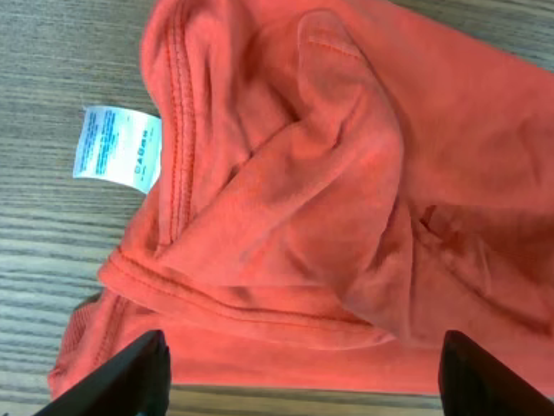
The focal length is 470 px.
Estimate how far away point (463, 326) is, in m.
0.225
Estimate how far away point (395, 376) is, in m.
0.250
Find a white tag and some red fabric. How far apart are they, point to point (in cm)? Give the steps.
White tag: at (118, 151), depth ≈ 19.8 cm
Red fabric: at (411, 192), depth ≈ 21.5 cm
Gap in the image plane ≈ 13.0 cm
Depth gap = 21.5 - 19.8 = 1.7 cm
Straight-line distance = √(gap in the image plane² + depth gap²) = √(13.0² + 1.7²) = 13.1 cm
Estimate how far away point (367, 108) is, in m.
0.183
